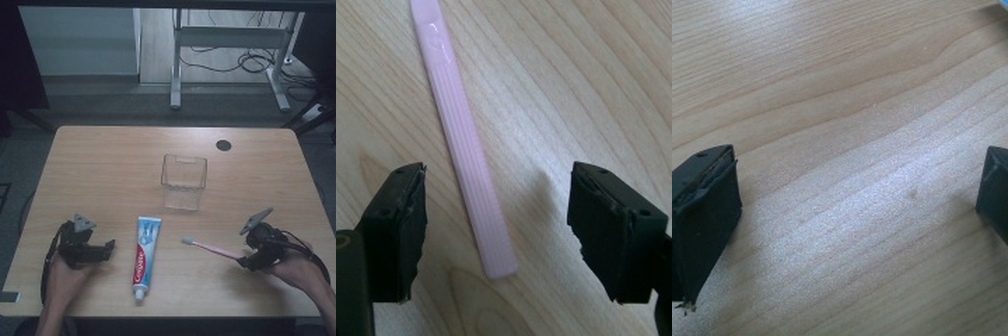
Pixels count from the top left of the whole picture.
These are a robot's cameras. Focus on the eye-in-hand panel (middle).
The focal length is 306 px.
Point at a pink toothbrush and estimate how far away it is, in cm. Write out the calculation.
Pixel: (462, 140)
Edges: (447, 141), (476, 133)
Apparent size = √((476 - 447)² + (141 - 133)²) = 30 px
True size ≈ 1.2 cm
Depth = focal length × true size / apparent size = 306 × 1.2 / 30 = 12.2 cm
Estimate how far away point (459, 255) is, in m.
0.12
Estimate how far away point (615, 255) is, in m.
0.07
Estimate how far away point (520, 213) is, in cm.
12.5
